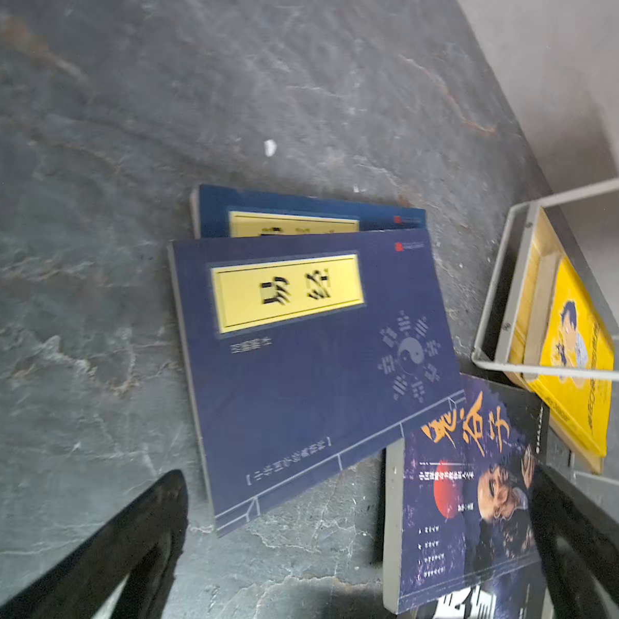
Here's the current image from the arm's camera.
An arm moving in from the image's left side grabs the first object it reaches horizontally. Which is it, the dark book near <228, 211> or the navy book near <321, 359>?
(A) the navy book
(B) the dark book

(B) the dark book

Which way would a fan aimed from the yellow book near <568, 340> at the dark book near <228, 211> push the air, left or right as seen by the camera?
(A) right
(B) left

(B) left

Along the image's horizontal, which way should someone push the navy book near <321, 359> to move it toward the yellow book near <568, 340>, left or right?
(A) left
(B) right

(B) right

